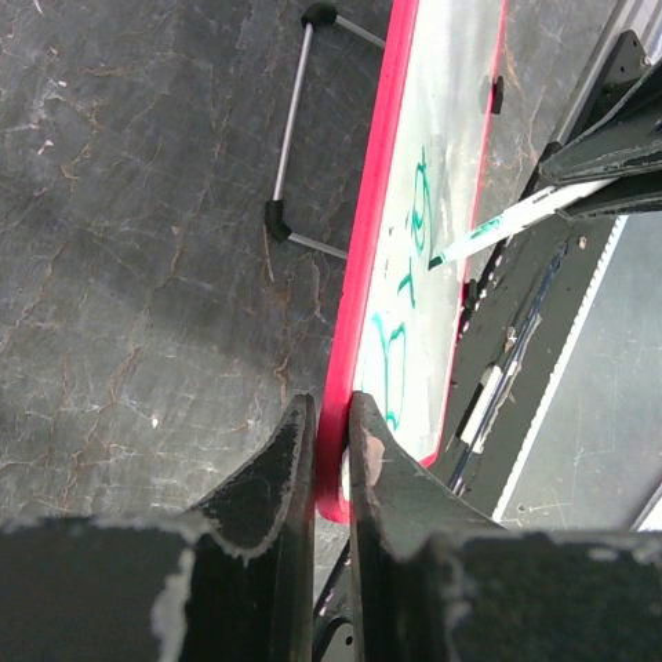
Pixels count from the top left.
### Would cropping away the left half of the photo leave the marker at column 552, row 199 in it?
Yes.

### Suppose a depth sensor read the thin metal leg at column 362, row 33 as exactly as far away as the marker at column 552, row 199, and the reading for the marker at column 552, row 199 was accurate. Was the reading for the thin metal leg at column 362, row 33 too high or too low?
Too low.

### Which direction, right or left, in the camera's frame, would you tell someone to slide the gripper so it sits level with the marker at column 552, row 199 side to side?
Right.

